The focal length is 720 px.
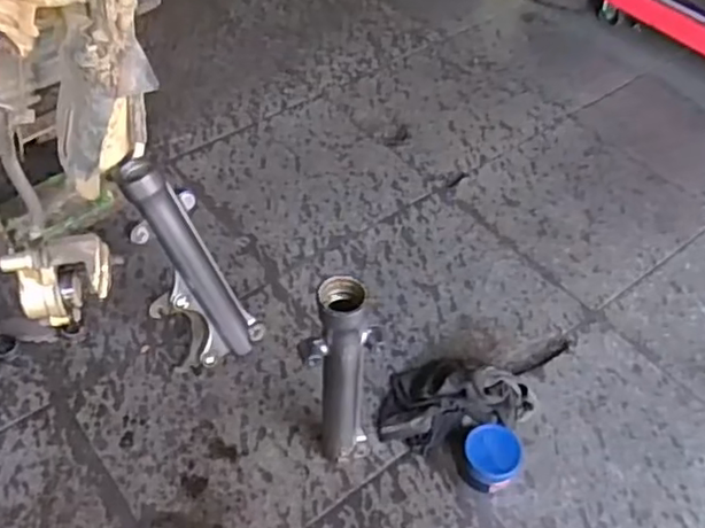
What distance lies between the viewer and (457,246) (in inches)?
39.47

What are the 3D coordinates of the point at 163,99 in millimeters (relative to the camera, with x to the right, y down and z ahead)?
(-311, -271, 1185)

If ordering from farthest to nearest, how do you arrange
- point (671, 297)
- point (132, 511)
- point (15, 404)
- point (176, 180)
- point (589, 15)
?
point (589, 15) → point (176, 180) → point (671, 297) → point (15, 404) → point (132, 511)

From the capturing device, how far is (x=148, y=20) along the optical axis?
132.2 cm

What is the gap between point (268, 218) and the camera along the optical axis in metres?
1.03

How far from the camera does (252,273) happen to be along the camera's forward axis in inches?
37.88

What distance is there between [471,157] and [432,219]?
15.6cm

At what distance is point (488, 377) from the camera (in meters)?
0.82

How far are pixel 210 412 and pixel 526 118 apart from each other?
715 mm

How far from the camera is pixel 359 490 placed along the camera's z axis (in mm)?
769

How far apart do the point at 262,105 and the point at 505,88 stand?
42.2 centimetres

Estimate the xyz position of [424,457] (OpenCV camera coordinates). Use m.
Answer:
(0.079, 0.212, 0.790)

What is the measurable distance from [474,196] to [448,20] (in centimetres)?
48.8

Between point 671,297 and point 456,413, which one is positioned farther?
point 671,297

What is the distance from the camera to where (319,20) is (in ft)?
4.50

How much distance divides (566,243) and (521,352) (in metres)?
0.21

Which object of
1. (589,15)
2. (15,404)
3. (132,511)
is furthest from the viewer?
(589,15)

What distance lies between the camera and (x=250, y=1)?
1.40m

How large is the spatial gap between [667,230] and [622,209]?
0.07 m

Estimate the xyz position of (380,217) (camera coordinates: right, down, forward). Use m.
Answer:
(0.041, -0.067, 1.037)

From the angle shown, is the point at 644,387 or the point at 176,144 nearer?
the point at 644,387

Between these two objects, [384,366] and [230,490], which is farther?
[384,366]

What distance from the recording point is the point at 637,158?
114.4 cm
